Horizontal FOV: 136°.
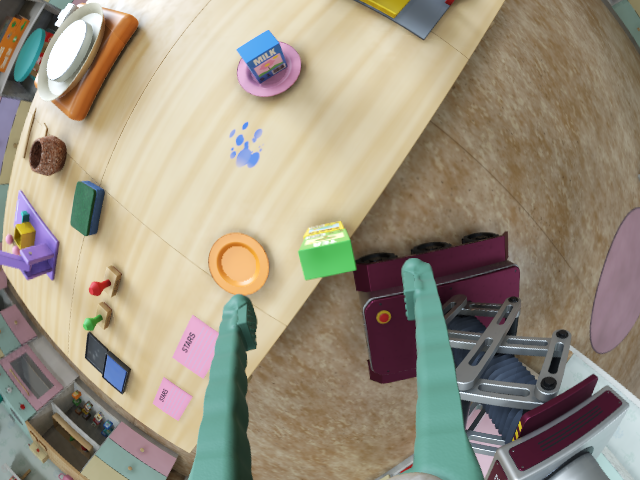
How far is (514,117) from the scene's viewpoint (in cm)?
93.6

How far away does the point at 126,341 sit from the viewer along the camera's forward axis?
45.2 centimetres

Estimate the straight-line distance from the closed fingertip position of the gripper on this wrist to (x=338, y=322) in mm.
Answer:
1018

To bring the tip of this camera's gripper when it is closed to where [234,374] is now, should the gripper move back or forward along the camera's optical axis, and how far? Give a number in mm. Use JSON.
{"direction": "back", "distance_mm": 78}

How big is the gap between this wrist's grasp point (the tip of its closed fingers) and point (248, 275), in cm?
26.4

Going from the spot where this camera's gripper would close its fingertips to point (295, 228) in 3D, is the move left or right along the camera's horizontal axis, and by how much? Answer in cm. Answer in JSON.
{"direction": "left", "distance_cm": 4.1}

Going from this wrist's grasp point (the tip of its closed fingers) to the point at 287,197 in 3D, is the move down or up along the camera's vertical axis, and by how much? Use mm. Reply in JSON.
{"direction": "up", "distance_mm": 97}

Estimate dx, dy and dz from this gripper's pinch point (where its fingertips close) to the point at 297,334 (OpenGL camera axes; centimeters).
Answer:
(-10.5, -38.7, -98.0)

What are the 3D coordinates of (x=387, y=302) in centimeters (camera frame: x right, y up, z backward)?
(21.6, -20.0, -82.9)

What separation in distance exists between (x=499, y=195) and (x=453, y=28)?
0.906 metres

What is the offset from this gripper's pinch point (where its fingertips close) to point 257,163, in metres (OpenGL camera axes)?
(-0.097, 0.148, -0.211)

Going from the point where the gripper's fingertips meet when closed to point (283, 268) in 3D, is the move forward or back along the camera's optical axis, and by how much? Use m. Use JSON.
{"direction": "forward", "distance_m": 0.238}

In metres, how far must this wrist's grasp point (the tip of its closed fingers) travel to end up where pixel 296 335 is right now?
1.062

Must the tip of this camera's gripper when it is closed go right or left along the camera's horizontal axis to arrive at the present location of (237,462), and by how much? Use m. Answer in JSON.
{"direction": "left", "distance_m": 0.026}

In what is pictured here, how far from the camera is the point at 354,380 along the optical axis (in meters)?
1.190

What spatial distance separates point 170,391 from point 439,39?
2.840ft

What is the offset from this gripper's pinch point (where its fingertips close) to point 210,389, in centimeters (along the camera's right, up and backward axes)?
(-4.4, -1.9, 8.9)

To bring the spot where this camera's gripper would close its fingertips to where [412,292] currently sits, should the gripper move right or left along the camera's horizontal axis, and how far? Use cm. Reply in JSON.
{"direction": "right", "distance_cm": 4.1}

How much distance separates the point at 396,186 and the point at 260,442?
64.34 inches

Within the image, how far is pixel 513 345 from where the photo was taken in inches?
19.34
